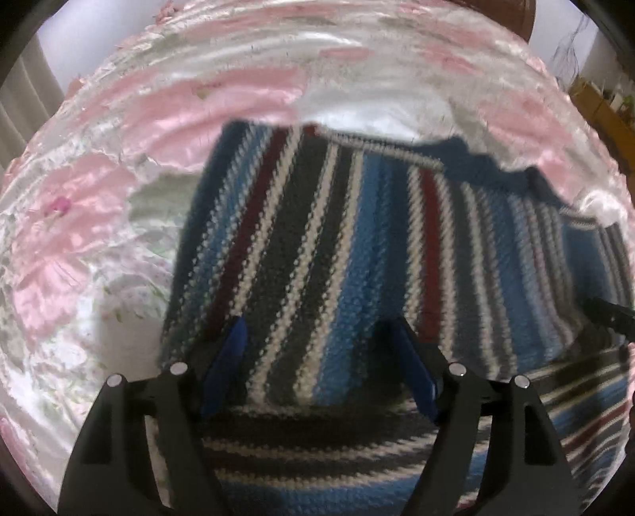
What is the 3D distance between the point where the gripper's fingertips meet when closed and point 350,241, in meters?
0.049

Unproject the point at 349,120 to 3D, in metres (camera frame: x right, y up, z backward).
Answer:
(0.027, 0.121, -0.184)

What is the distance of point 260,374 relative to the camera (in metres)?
0.102

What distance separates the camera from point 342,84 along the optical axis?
0.208 m

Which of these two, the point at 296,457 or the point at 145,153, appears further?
the point at 145,153

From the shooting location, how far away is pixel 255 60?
0.222m

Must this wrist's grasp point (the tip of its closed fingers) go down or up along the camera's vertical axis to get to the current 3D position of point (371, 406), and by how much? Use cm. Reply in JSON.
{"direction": "down", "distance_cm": 3.5}

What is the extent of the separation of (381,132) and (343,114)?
0.123ft

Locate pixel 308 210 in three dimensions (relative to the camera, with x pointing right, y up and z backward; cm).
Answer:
(-0.5, 3.0, -13.9)

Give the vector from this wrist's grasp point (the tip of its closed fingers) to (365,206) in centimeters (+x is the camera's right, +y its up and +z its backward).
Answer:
(2.9, 6.8, -1.3)

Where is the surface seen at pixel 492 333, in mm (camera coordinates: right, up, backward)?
(106, -44, -116)

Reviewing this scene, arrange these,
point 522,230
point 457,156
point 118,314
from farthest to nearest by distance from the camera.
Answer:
point 457,156 → point 522,230 → point 118,314

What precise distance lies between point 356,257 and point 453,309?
0.210ft

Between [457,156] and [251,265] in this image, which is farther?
[457,156]

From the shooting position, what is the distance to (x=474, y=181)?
17.1 centimetres

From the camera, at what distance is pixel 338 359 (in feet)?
0.355

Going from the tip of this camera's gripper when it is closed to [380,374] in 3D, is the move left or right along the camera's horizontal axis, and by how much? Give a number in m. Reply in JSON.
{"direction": "right", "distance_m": 0.030}

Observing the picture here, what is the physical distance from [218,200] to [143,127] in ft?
0.499

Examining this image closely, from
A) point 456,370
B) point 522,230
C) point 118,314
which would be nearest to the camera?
point 456,370

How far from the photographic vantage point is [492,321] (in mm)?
120

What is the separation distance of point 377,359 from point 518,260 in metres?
0.140

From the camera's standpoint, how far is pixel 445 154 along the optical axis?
7.04 inches

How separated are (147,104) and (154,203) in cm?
16.8

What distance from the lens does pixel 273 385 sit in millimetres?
101

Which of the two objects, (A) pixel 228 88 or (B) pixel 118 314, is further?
(A) pixel 228 88

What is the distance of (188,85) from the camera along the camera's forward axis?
19.7 cm

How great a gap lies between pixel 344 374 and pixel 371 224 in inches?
3.30
